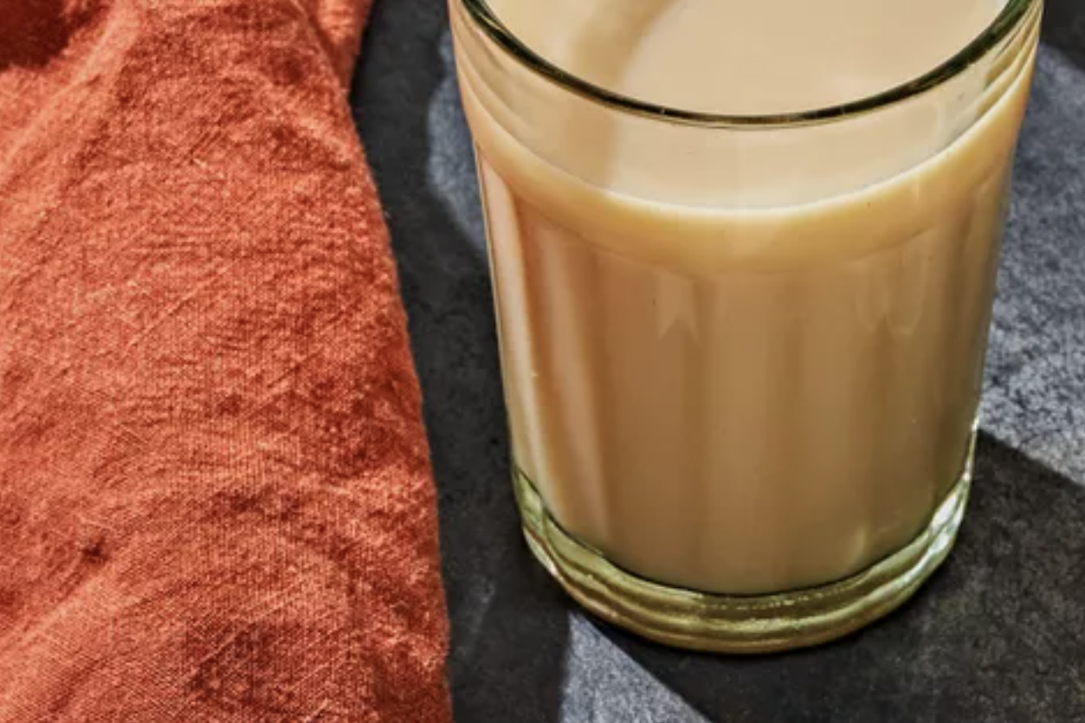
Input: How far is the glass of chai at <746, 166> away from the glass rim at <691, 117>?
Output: About 1.0 cm apart.
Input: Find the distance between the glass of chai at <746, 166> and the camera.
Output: Around 44.5 cm.
